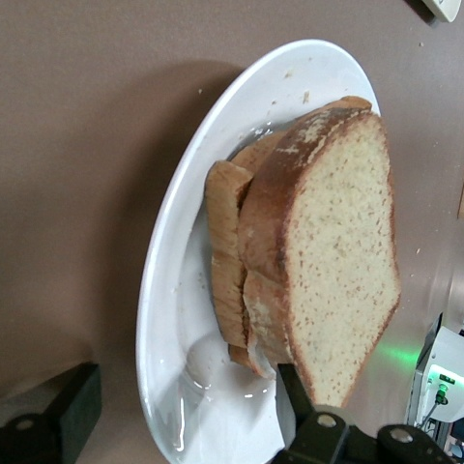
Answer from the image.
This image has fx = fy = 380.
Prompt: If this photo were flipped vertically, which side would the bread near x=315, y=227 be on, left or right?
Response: right

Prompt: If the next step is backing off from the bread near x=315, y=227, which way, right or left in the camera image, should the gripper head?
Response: left

